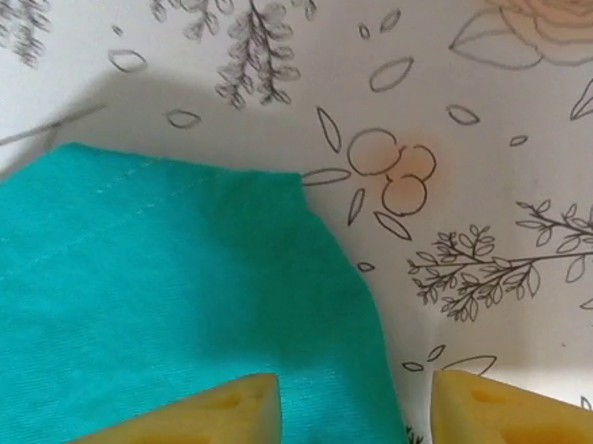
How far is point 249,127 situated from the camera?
100 millimetres

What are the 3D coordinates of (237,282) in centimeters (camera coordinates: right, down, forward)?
(-1.1, 1.2, 10.4)

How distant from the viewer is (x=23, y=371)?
0.380 ft

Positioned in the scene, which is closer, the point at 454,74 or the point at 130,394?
the point at 454,74

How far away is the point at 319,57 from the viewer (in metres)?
0.095

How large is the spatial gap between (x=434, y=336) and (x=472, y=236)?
0.021 metres

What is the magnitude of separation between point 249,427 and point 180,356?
1.58 inches

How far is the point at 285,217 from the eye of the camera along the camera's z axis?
3.94 inches

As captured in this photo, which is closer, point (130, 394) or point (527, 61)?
point (527, 61)

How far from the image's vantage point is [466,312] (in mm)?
98

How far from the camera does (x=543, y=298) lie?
9.5 centimetres

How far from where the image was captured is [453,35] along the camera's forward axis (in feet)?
0.295

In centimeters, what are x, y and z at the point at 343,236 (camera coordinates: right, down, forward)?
(0.9, 0.3, 10.0)

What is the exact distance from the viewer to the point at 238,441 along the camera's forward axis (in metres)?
0.069

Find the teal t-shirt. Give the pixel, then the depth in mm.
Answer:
(118,304), 110 mm

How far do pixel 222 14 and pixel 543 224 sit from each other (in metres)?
0.071
